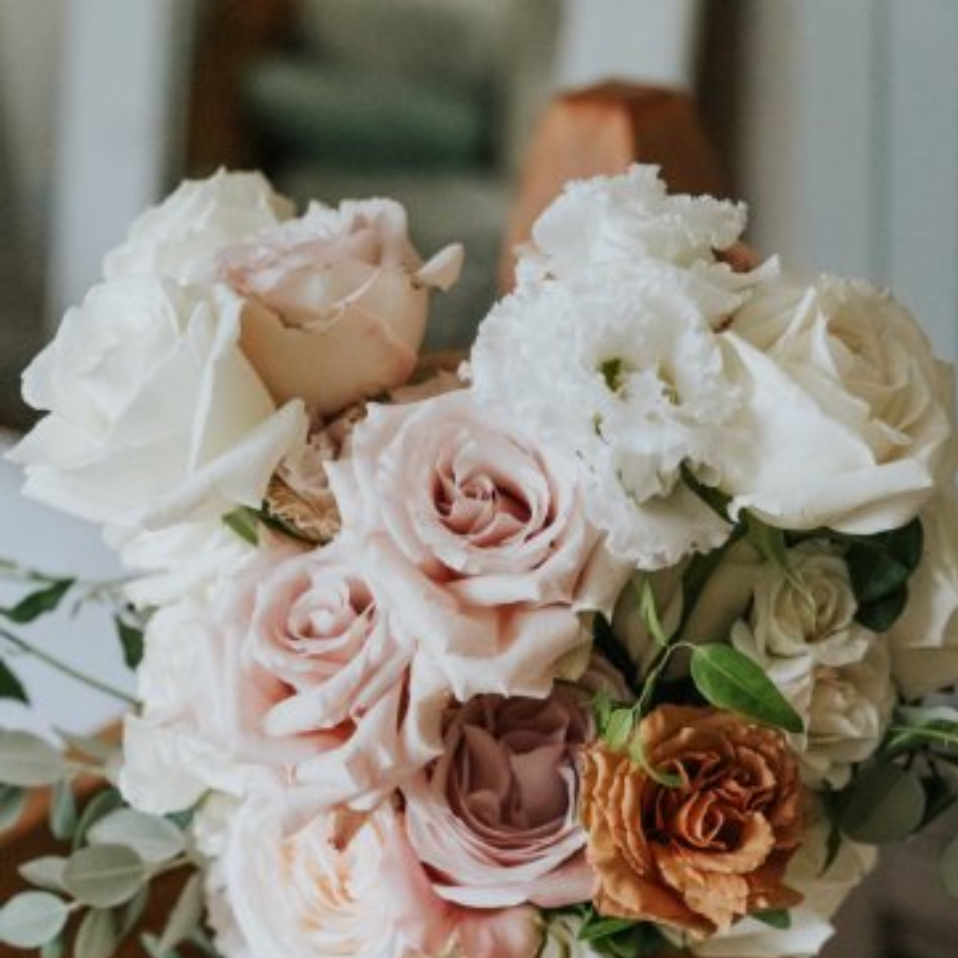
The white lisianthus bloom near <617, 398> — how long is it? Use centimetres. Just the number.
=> 9.3
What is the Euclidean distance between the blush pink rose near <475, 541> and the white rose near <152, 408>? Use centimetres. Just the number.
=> 11.3
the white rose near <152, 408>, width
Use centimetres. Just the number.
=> 8.9
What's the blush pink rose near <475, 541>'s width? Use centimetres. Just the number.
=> 9.6
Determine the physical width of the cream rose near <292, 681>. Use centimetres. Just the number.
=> 9.5
